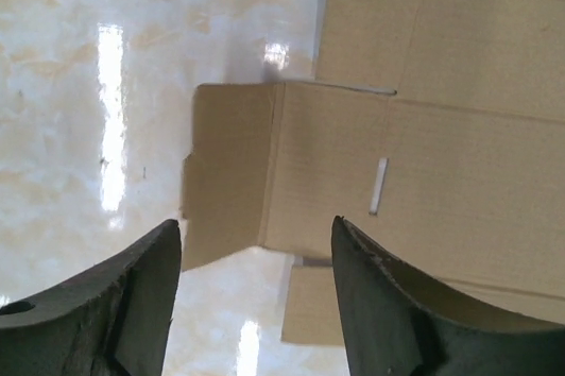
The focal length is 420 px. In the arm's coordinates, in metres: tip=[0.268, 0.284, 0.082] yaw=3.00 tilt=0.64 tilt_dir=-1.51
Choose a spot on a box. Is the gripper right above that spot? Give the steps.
Box: at (448, 129)
Going straight down, the gripper lands at: (277, 180)
Offset right in the picture ≈ 0.081 m
Offset up in the picture ≈ 0.028 m
Picture right, in the arm's axes = (cos(yaw), sin(yaw)) = (cos(3.00), sin(3.00)) = (-0.990, 0.141)
Picture up, in the arm's axes = (-sin(yaw), cos(yaw)) = (-0.141, -0.990)
Move = offset right * picture right + offset up * picture up = 0.081 * (-0.990, 0.141) + 0.028 * (-0.141, -0.990) = (-0.084, -0.016) m
Target = tip + move = (0.268, 0.284) + (-0.084, -0.016) = (0.184, 0.268) m
Distance to move = sqrt((-0.084)^2 + (-0.016)^2) = 0.086 m
Lined up (within 0.02 m)? 0.086 >= 0.02, so no
